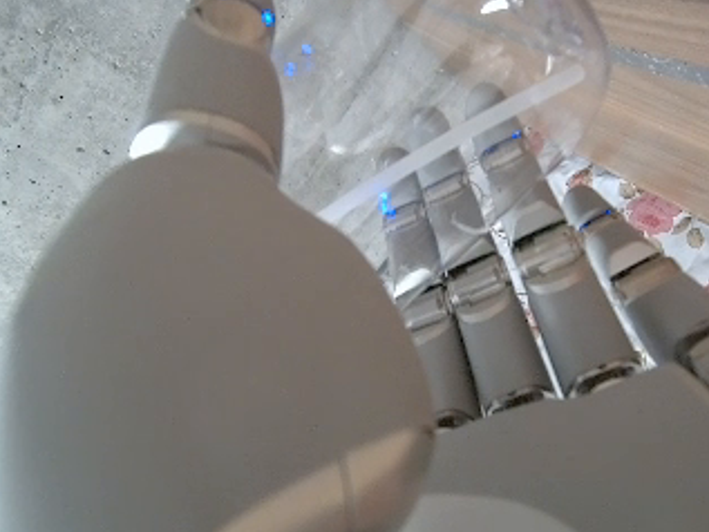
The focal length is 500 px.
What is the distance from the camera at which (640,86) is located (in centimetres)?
31.4

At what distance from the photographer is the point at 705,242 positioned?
466 mm

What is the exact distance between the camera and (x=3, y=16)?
63.7 cm

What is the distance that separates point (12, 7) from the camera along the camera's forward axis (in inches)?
25.03

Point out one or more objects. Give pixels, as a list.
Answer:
- bottle (446, 27)

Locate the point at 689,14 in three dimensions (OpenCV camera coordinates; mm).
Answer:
(155, -107, 216)

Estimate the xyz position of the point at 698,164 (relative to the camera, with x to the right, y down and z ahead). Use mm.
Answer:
(262, -71, 351)

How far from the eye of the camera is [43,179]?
729 millimetres

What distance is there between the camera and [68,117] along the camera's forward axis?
701mm

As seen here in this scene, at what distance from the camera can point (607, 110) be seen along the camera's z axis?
40.2 centimetres

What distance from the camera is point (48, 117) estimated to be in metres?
0.695
